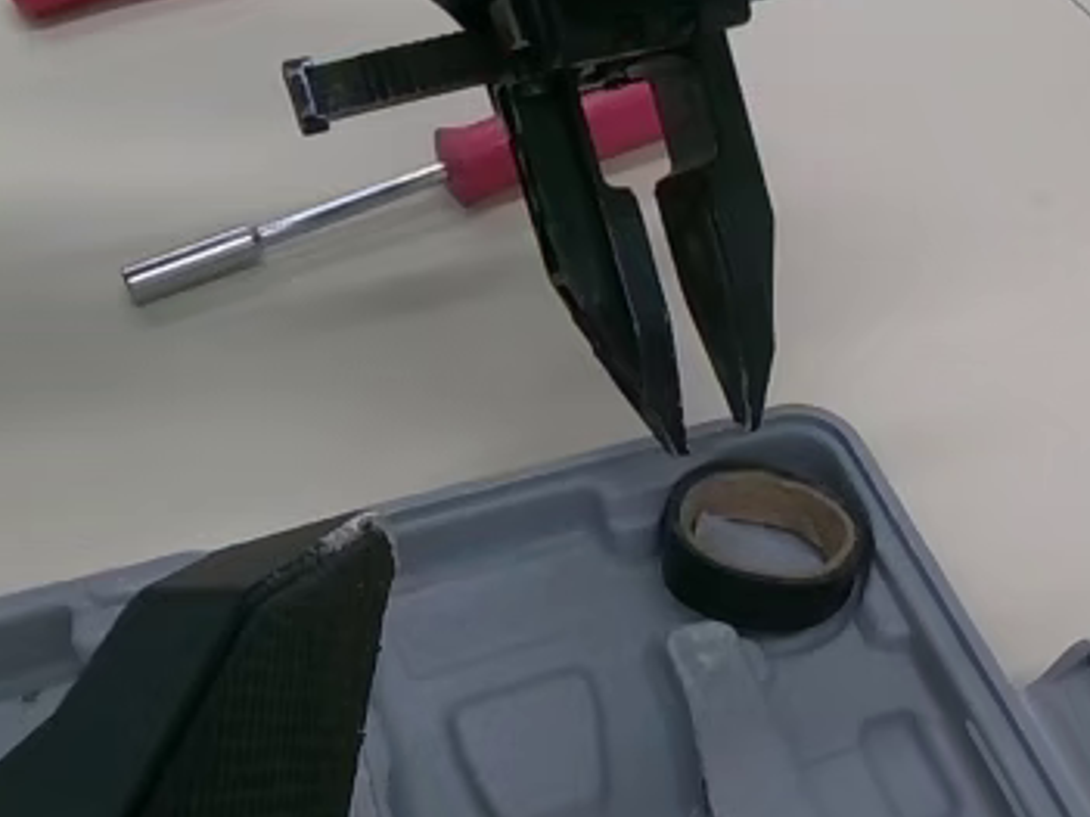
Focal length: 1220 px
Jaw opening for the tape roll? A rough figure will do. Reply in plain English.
4 cm, roughly.
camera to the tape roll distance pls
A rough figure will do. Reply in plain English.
The depth is 24 cm.
